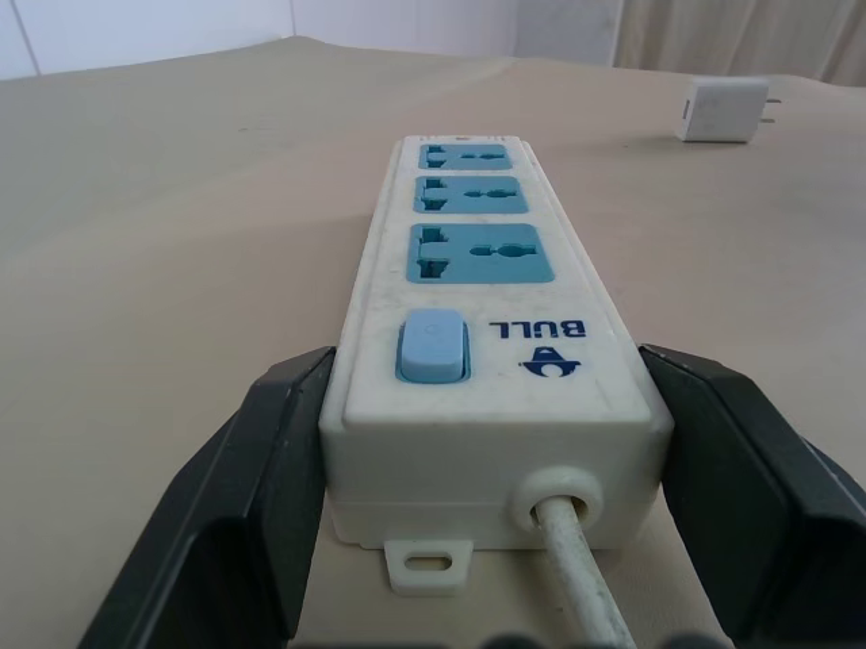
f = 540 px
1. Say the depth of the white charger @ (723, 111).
~33.5 cm.
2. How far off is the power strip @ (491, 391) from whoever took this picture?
~8.8 cm.
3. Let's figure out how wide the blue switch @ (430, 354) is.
~1.1 cm.
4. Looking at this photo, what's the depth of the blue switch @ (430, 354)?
~9.1 cm.
